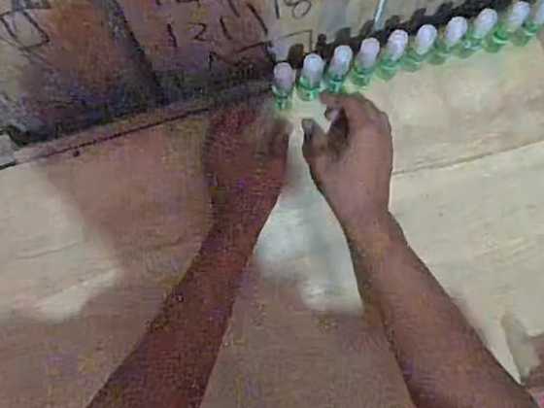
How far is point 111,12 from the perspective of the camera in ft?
1.655

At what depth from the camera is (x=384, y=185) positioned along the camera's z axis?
556 mm

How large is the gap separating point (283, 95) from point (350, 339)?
26.4cm

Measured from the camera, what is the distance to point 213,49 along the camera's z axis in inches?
23.04

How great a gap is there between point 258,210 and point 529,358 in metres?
0.310

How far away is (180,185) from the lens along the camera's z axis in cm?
60.2

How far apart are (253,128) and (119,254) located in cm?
19.1

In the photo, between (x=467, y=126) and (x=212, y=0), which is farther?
(x=467, y=126)

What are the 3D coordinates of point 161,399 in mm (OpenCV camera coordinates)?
(-84, 149, 435)

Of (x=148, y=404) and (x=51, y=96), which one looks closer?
(x=148, y=404)

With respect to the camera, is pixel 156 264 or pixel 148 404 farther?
pixel 156 264

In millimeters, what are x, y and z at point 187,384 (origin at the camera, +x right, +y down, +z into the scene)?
(-67, 142, 451)

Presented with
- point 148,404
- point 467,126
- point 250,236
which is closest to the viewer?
point 148,404

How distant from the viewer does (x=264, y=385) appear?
0.587 m

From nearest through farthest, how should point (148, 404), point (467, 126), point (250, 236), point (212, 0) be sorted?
point (148, 404) < point (212, 0) < point (250, 236) < point (467, 126)

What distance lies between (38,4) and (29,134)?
18.4cm

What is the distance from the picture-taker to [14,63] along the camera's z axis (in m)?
0.521

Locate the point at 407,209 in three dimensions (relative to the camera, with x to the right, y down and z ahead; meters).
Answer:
(0.143, 0.006, 0.604)

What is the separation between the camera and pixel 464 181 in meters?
0.611

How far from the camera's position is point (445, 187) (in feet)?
1.998

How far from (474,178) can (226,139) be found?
266mm

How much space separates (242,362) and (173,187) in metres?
0.195

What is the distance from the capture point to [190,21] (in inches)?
21.34
